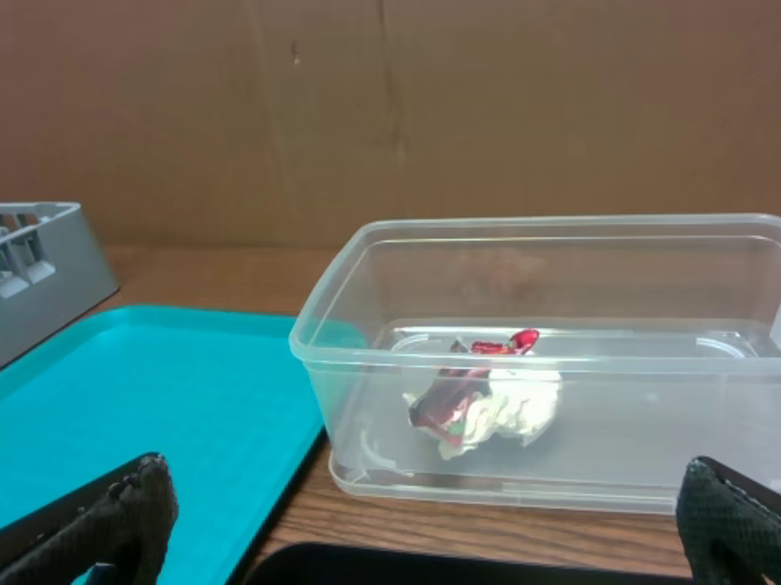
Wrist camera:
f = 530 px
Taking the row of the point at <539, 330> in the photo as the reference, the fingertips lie below it.
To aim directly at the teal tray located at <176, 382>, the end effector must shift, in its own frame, down.
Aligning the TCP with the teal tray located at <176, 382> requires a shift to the left.
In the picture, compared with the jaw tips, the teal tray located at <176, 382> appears higher.
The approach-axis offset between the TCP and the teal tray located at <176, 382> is 0.29m.
